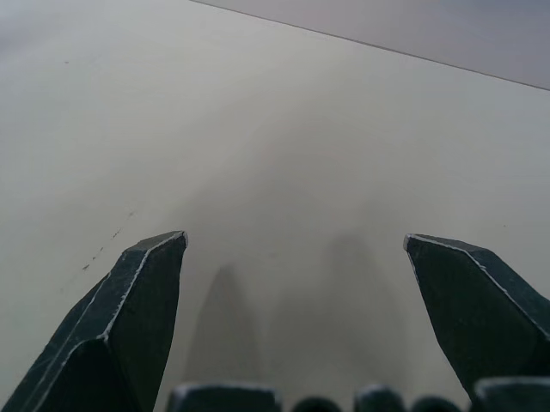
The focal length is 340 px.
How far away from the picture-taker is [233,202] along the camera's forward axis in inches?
5.63

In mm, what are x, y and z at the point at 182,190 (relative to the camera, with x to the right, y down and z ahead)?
(-38, -7, 148)

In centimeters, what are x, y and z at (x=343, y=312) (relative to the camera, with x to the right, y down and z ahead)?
(2.4, 3.5, 11.0)

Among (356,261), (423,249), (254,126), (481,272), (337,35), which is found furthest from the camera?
(337,35)

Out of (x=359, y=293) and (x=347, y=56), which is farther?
(x=347, y=56)

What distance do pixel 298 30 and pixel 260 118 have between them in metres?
0.115

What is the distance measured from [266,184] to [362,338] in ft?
0.244

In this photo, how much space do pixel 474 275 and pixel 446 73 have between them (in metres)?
0.191

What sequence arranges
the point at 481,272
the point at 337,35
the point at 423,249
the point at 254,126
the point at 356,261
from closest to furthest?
1. the point at 481,272
2. the point at 423,249
3. the point at 356,261
4. the point at 254,126
5. the point at 337,35

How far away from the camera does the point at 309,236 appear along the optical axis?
0.131 m

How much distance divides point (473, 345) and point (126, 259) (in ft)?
0.249

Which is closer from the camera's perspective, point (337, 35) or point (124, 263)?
point (124, 263)

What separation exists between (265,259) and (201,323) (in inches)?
1.25

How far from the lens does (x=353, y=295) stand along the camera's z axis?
4.46 inches

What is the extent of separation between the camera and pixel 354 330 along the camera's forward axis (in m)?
0.105

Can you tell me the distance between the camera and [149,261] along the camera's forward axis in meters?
0.073

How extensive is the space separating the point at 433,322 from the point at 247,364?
0.053m

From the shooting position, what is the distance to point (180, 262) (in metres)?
0.094

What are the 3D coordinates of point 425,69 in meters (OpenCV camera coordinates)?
(0.101, -0.088, 0.220)

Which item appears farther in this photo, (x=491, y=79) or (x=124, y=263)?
(x=491, y=79)

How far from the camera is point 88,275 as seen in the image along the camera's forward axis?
121 mm

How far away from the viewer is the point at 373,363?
0.317ft

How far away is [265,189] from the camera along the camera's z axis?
0.485 ft
